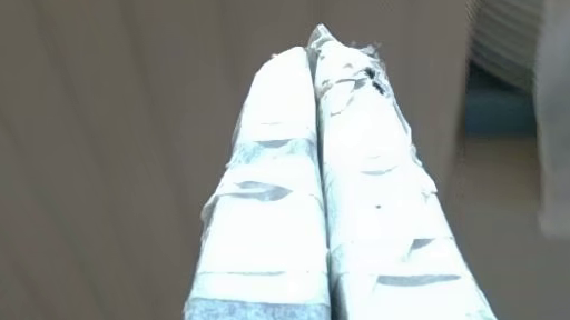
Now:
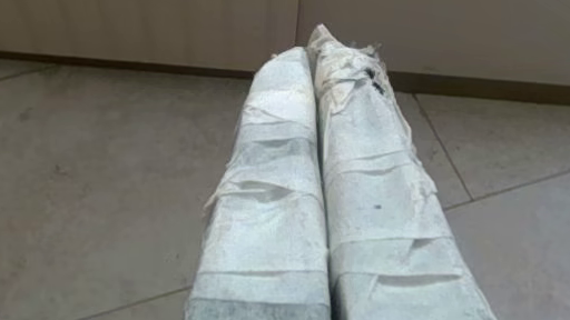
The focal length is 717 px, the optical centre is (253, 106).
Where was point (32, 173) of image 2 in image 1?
out of view
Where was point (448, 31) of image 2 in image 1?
out of view
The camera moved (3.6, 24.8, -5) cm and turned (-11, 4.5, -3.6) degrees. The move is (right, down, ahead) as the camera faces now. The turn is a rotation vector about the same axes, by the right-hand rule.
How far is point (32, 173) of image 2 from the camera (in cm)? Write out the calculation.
In image 1: out of view, so can't triangulate
Estimated depth ~ 83.2 cm
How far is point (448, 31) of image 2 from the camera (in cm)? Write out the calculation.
In image 1: out of view, so can't triangulate
Estimated depth ~ 79.6 cm
